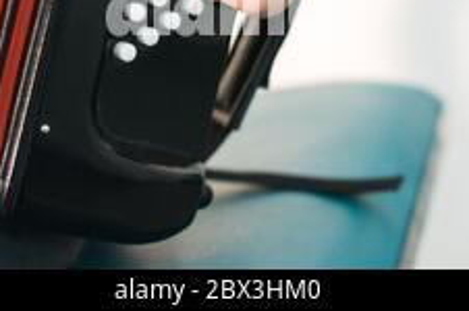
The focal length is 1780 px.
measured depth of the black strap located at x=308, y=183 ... 115 centimeters
